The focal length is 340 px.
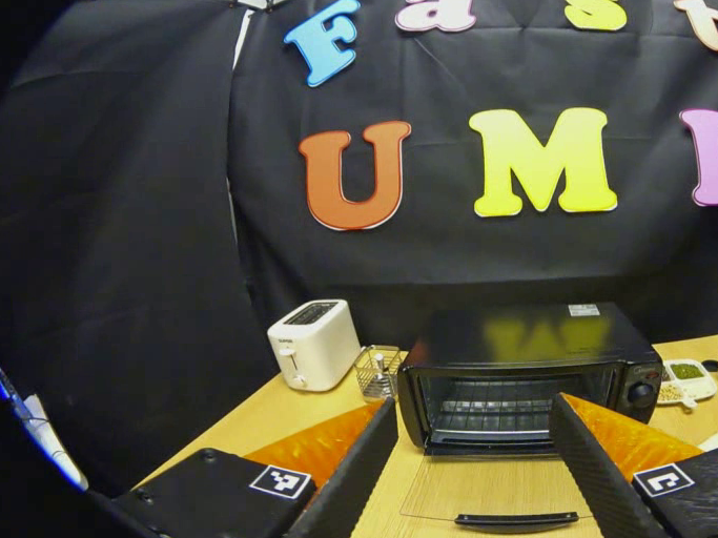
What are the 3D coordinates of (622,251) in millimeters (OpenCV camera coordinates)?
(558, -41, 555)

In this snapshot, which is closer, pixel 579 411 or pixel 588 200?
pixel 579 411

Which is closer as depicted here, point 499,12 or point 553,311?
point 553,311

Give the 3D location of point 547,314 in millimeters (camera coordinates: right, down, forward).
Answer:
(267, 79, 426)

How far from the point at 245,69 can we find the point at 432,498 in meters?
1.200

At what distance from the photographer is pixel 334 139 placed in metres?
0.796

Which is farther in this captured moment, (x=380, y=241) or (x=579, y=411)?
(x=380, y=241)

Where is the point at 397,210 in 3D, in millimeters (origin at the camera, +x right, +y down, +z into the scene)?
(86, -151, 756)

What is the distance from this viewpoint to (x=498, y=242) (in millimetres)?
672

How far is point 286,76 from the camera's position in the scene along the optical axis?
83.1 centimetres

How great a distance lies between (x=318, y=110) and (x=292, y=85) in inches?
5.88

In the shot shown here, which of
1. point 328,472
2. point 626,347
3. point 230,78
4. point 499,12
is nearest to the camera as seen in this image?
point 328,472

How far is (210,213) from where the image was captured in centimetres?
84.4

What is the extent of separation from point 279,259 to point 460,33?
2.685 feet

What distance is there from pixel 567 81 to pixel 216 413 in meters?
1.344

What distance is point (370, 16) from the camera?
70.8cm

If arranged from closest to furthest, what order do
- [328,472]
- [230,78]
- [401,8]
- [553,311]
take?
[328,472]
[553,311]
[401,8]
[230,78]

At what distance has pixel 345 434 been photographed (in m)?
0.115

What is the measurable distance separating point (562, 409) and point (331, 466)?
9.5 cm

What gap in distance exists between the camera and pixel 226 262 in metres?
0.892

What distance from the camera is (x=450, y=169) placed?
702 mm

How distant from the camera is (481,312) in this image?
1.595 ft

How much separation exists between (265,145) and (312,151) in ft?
0.478
